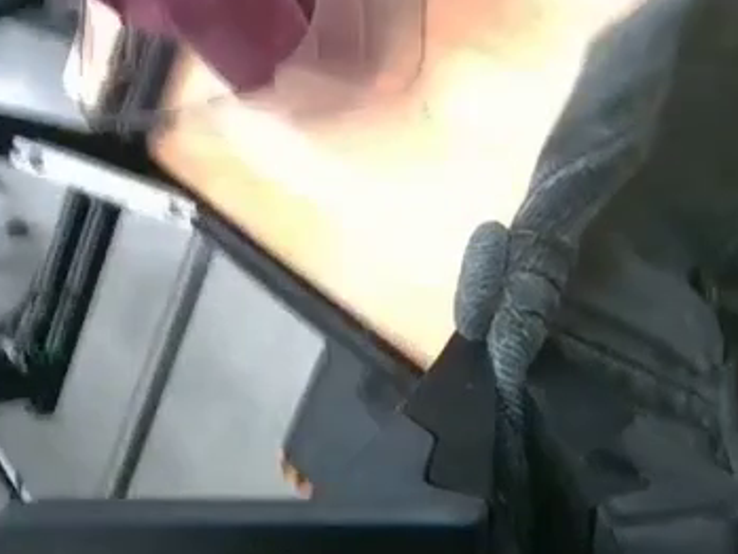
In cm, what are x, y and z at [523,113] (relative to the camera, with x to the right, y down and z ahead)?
(9.4, -9.9, 40.1)

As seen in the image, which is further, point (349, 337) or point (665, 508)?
point (349, 337)

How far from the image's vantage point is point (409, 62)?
18.26 inches

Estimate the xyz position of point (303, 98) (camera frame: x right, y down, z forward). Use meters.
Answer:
(-0.046, -0.131, 0.500)

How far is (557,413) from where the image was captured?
0.072 m

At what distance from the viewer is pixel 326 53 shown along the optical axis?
0.441 meters

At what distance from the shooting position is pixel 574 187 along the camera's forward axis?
98mm

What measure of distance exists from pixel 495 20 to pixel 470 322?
14.51 inches

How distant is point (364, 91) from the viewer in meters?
0.491

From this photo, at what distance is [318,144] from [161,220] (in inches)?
7.21

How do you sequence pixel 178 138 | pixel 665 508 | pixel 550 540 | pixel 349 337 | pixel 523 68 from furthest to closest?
pixel 178 138 > pixel 349 337 > pixel 523 68 > pixel 550 540 > pixel 665 508

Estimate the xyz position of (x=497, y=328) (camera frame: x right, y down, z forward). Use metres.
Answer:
(0.018, 0.007, 0.092)

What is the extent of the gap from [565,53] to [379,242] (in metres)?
0.178

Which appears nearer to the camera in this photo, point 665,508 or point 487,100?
point 665,508

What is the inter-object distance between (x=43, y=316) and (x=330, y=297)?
36.6 centimetres

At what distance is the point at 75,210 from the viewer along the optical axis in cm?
66.7

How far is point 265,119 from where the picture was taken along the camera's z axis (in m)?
0.569

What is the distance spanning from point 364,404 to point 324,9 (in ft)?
0.833

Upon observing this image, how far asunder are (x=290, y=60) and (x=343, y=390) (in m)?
0.226

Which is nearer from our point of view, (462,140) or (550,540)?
(550,540)

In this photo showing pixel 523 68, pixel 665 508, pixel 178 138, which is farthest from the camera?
pixel 178 138

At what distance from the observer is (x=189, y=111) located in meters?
0.641

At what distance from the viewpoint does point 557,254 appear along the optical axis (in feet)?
0.309
